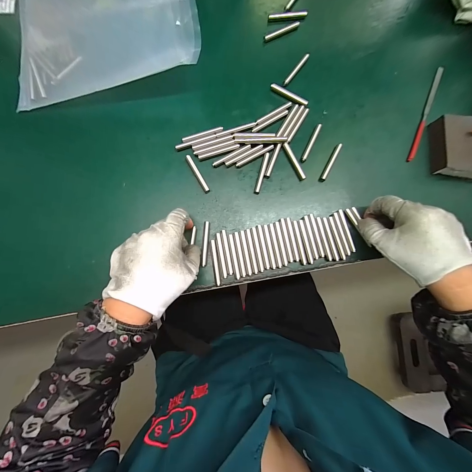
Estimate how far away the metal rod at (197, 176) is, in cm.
30.0
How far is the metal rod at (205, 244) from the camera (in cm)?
28.8
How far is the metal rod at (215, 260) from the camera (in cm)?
28.1
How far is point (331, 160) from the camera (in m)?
0.303
